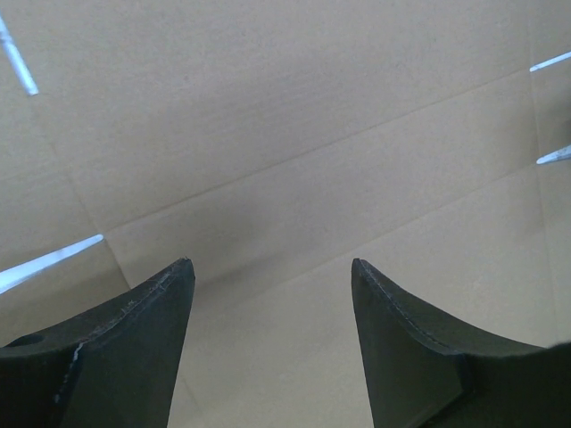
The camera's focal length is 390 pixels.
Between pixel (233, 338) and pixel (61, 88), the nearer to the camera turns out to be pixel (61, 88).
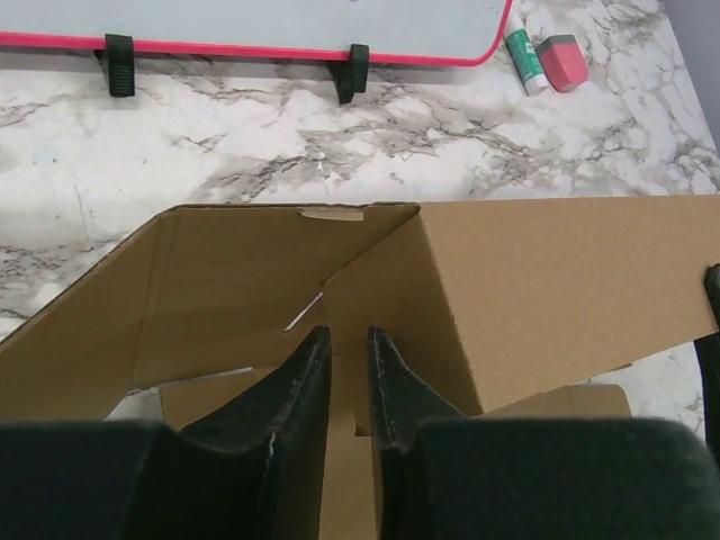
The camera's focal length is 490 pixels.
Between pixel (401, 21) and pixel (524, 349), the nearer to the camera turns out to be pixel (524, 349).
